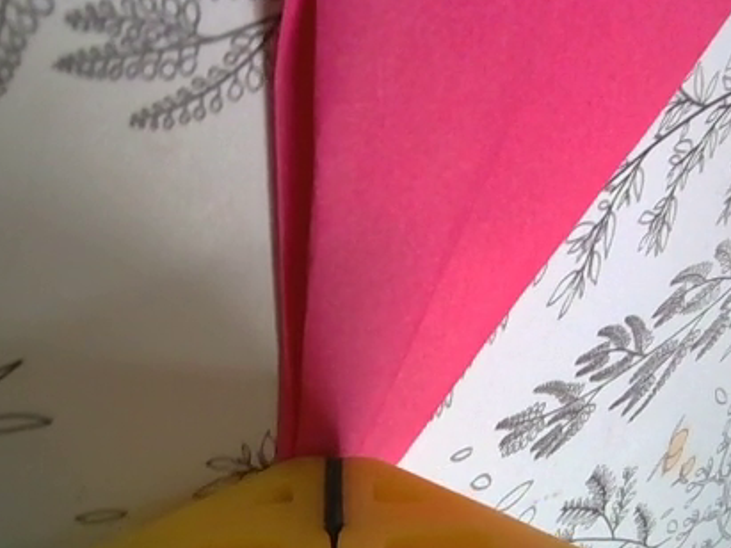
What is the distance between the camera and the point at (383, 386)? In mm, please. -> 91 millimetres.
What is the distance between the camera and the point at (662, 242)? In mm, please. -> 139 millimetres.
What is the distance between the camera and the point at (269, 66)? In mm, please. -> 66 millimetres.
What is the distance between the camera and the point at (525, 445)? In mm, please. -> 134 millimetres.
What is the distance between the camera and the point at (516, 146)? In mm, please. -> 91 millimetres.
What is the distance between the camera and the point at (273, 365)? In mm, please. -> 82 millimetres.
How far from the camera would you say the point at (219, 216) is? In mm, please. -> 69 millimetres.
